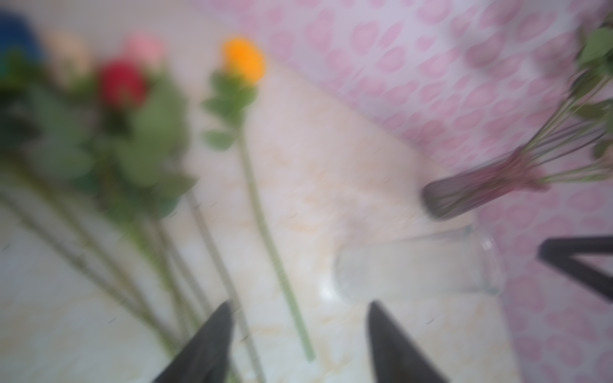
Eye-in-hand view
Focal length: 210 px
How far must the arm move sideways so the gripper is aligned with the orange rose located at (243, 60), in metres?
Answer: Left 0.089 m.
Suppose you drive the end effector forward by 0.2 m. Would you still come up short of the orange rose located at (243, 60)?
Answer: Yes.
